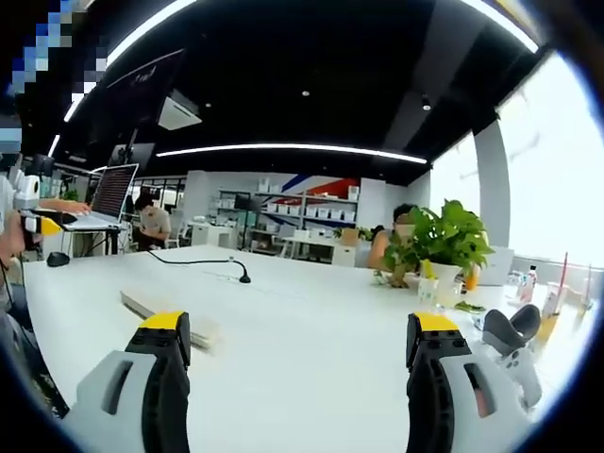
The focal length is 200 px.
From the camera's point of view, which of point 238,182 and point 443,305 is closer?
point 443,305

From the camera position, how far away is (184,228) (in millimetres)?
3237

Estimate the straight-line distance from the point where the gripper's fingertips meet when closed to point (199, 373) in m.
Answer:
0.193

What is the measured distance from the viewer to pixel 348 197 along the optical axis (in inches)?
201.94

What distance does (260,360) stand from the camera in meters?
0.235

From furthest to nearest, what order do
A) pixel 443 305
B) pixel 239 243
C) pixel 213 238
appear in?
pixel 239 243, pixel 213 238, pixel 443 305

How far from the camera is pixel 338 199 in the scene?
16.845 ft

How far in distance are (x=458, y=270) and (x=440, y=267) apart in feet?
0.236

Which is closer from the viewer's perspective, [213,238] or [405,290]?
[405,290]

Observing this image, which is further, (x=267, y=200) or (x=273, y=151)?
(x=267, y=200)

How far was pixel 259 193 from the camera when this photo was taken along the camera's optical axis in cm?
538.7

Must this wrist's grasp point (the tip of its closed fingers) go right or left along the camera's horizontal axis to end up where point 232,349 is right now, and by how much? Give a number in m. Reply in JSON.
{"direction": "left", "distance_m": 0.113}

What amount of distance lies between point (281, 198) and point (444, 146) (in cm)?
418.3

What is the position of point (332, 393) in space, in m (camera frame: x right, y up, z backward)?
(0.041, -0.206, -0.177)

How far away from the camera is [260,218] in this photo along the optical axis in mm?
5331

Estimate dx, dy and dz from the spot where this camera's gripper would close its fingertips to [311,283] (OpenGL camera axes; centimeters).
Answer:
(3.3, -15.5, -57.3)

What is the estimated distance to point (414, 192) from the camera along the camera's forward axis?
14.450 feet

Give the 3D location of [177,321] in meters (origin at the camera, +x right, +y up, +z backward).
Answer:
(-0.067, -0.053, -0.086)

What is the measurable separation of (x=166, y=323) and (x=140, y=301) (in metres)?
0.299

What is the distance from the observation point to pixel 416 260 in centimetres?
68.6

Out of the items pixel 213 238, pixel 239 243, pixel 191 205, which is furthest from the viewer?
pixel 191 205

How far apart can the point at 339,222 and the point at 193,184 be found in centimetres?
436.7

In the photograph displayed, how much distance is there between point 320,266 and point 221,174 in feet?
17.789

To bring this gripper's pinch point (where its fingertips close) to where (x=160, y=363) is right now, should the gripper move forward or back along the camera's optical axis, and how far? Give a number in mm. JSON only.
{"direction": "back", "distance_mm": 78}

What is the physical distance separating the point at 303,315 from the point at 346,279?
0.444 meters

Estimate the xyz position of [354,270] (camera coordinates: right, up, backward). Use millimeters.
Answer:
(297, -242, -1031)

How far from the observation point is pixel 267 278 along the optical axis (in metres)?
0.684
